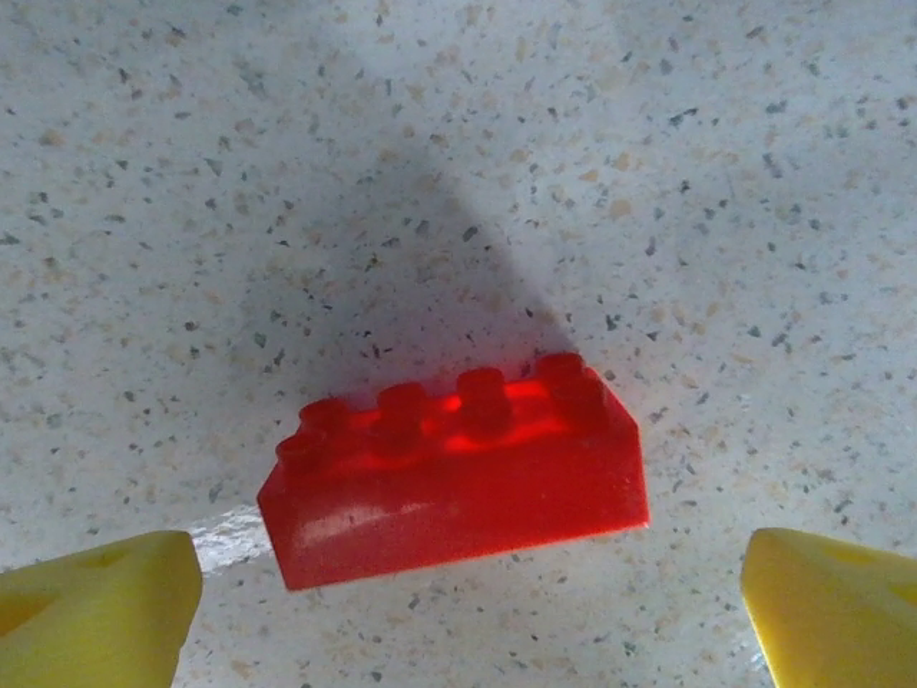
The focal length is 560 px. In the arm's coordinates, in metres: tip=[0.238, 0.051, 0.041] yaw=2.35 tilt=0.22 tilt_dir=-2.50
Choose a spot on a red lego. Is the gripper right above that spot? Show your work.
Red lego: pixel (456, 475)
Where the gripper would land: (468, 549)
Gap right in the image ≈ -0.002 m
Gap up in the image ≈ 0.013 m
Image right, in the arm's axes = (cos(yaw), sin(yaw)) = (cos(2.35), sin(2.35)) = (-0.703, 0.711)
Image up, in the arm's axes = (-sin(yaw), cos(yaw)) = (-0.711, -0.703)
Move = gap right × image right + gap up × image up = -0.002 × (-0.703, 0.711) + 0.013 × (-0.711, -0.703) = (-0.008, -0.011) m
Goal = tip + move = (0.238, 0.051) + (-0.008, -0.011) = (0.230, 0.040) m
Distance to move = √((-0.008)² + (-0.011)²) = 0.014 m
Lined up (within 0.02 m)? 0.014 < 0.02, so yes
